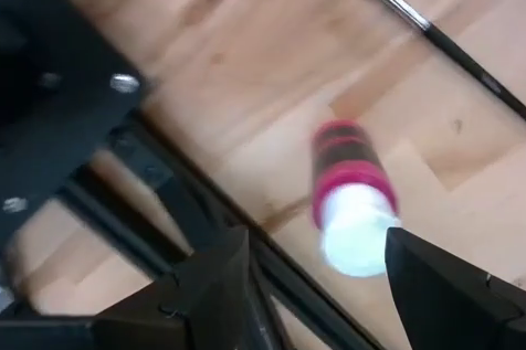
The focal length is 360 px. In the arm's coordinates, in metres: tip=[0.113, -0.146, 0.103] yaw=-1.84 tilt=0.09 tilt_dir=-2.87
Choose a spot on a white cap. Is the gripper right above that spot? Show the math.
White cap: at (349, 198)
Going straight down, the gripper lands at: (291, 138)
Error right in the picture ~ 0.015 m
Error up in the picture ~ 0.006 m (measured parallel to the ground, though from here the point appears below the landing spot)
Picture right, in the arm's axes = (cos(yaw), sin(yaw)) = (cos(-1.84), sin(-1.84)) = (-0.266, -0.964)
Picture up, in the arm's axes = (-sin(yaw), cos(yaw)) = (0.964, -0.266)
Move = error right * picture right + error up * picture up = 0.015 * (-0.266, -0.964) + 0.006 * (0.964, -0.266) = (0.002, -0.016) m
New position = tip + move = (0.113, -0.146) + (0.002, -0.016) = (0.115, -0.162) m
Length of the move = sqrt(0.002**2 + (-0.016)**2) = 0.016 m
Lined up (within 0.02 m)? 0.016 < 0.02, so yes
